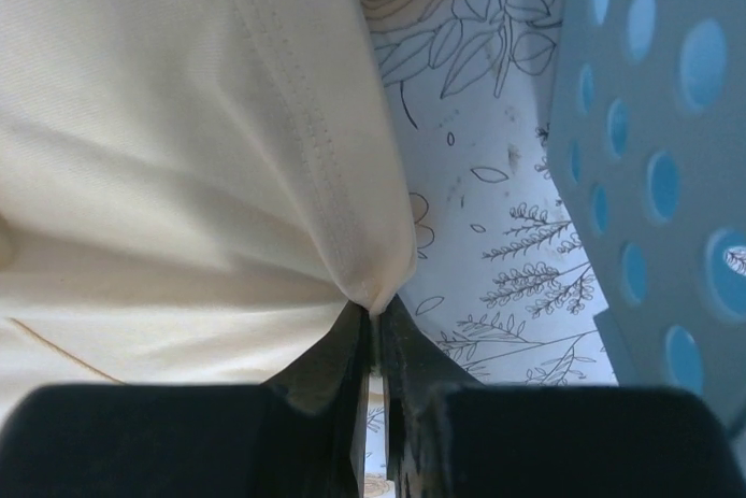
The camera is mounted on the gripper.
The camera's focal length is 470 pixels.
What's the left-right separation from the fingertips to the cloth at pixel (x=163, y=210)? Something like 5.6 centimetres left.
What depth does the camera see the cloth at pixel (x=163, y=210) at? It's roughly 12.3 centimetres from the lens.
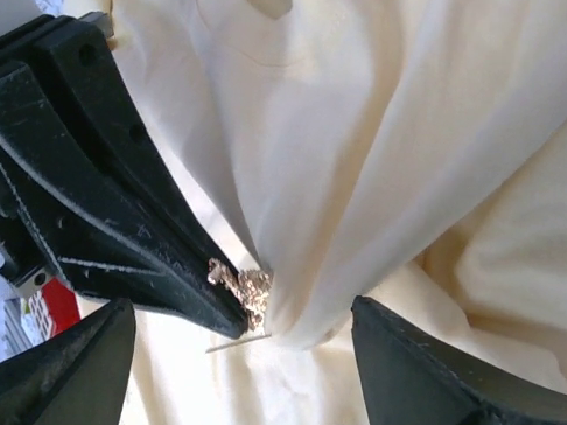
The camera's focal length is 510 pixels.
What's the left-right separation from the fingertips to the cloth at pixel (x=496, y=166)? Something like 8.1 centimetres right.
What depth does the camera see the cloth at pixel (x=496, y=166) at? It's roughly 16.0 centimetres from the lens.
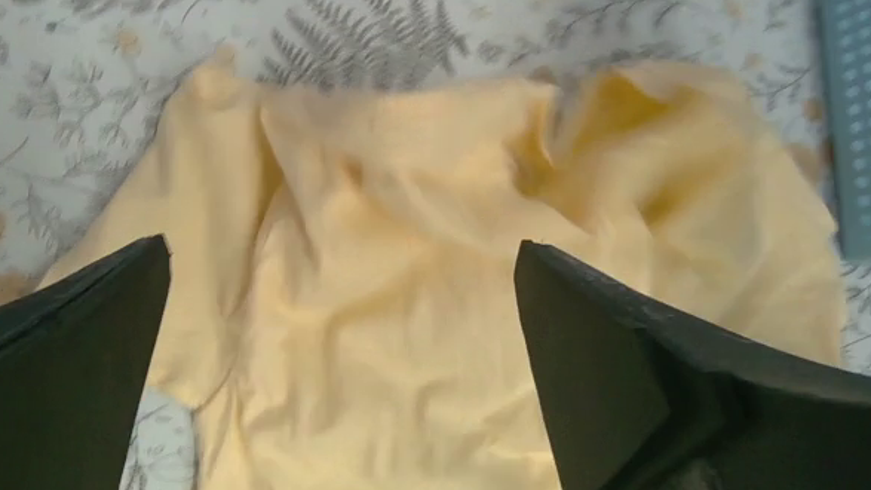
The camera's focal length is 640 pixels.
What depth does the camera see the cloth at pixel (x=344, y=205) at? It's roughly 32.6 centimetres from the lens.
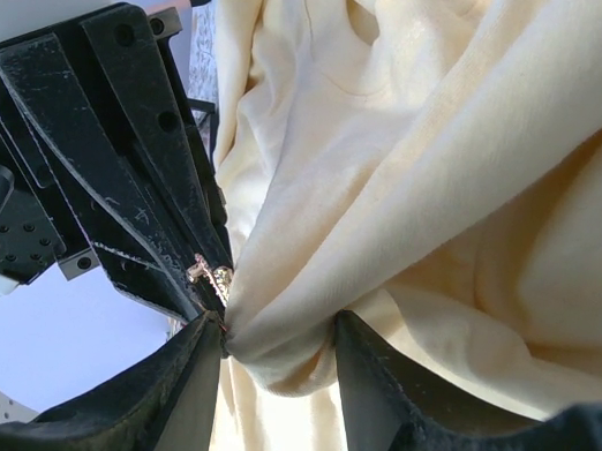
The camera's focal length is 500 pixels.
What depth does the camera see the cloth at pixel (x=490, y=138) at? It's roughly 10.0 centimetres from the lens.
